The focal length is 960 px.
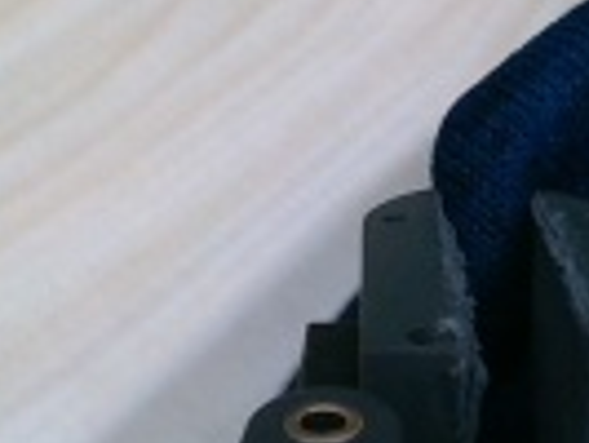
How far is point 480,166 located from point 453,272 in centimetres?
1.3

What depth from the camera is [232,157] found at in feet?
0.801

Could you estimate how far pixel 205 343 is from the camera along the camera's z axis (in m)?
0.216

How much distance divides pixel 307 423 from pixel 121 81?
0.646ft

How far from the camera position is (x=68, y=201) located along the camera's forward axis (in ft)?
0.779

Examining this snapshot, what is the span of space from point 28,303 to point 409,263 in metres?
0.151

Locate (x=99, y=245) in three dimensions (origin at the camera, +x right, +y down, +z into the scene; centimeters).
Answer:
(-4.5, 0.6, 23.1)

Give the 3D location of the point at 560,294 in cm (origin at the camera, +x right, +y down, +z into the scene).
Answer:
(2.4, 0.6, 8.3)

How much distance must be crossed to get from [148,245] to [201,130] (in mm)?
36

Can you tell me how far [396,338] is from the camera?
79 mm

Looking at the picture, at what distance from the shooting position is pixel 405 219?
9.8 centimetres

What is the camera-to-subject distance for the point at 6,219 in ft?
0.771

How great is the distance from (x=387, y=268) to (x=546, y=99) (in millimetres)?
24

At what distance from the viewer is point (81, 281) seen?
22.5 cm

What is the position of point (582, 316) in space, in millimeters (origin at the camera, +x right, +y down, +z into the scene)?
(24, 8, 77)

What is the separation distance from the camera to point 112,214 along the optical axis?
0.772 feet

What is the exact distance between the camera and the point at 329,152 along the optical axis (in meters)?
0.244
